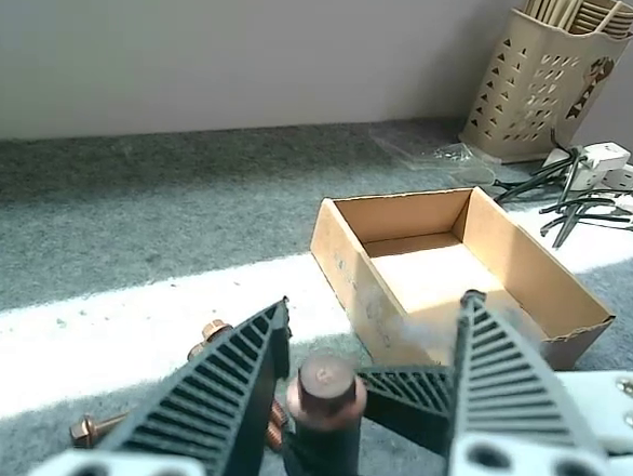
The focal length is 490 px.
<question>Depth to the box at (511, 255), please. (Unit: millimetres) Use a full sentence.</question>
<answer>Along the camera's viewing axis, the box at (511, 255) is 389 mm out.</answer>
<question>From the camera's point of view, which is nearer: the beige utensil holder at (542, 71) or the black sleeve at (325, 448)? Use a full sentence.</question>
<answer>When the beige utensil holder at (542, 71) and the black sleeve at (325, 448) are compared by distance to the camera, the closer is the black sleeve.</answer>
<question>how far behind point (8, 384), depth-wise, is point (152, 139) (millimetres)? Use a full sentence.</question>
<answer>Point (152, 139) is farther from the camera than point (8, 384) by 215 mm.</answer>
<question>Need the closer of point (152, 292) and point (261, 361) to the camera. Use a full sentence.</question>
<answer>Of point (152, 292) and point (261, 361), the camera is closer to point (261, 361).</answer>
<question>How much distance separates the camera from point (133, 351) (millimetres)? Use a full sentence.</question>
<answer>The range from the camera to point (133, 351) is 286 mm.</answer>
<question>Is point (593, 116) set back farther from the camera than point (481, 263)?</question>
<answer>Yes</answer>
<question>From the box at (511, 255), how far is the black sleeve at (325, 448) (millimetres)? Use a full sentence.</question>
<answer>The actual distance between the box at (511, 255) and the black sleeve at (325, 448) is close to 308 mm.</answer>
